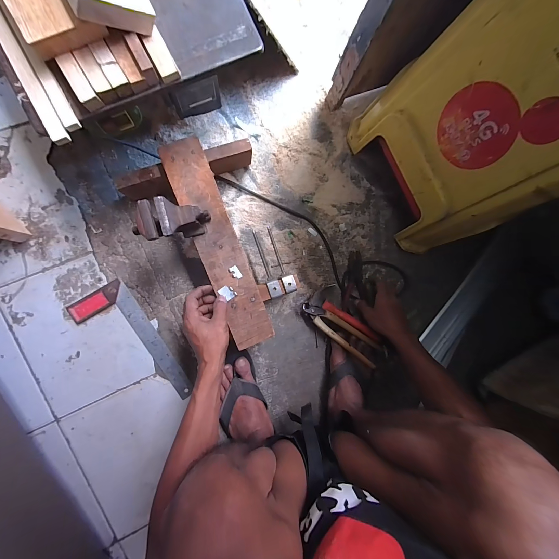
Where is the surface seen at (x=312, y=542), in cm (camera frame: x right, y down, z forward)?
(3.7, 29.5, 28.5)

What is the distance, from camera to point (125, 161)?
576 millimetres

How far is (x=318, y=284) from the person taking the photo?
24.56 inches

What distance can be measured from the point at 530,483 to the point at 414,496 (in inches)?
4.37

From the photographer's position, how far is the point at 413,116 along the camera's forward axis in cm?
45.5

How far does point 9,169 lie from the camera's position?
52.9 cm

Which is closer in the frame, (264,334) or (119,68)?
(119,68)

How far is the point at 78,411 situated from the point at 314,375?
0.521 m

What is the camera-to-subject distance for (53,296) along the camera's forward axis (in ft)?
1.756

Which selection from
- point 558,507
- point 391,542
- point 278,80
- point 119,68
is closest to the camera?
point 558,507

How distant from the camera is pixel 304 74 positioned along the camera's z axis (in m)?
0.612

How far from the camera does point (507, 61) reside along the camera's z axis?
0.320m

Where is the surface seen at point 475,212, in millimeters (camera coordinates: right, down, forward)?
(349, -118, 452)

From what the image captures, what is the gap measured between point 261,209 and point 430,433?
1.692 ft

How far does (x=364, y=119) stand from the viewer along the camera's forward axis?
1.936 feet

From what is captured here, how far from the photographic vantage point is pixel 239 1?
35.7cm

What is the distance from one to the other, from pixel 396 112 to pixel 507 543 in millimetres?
591

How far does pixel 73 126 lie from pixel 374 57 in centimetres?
51.7

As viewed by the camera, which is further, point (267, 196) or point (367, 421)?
point (267, 196)

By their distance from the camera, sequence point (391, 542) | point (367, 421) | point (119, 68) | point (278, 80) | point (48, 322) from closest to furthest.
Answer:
point (391, 542) → point (119, 68) → point (367, 421) → point (48, 322) → point (278, 80)

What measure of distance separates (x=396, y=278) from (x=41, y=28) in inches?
28.78

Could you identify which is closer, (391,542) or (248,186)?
(391,542)

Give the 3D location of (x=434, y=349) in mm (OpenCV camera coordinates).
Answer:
(396, 177, 646)
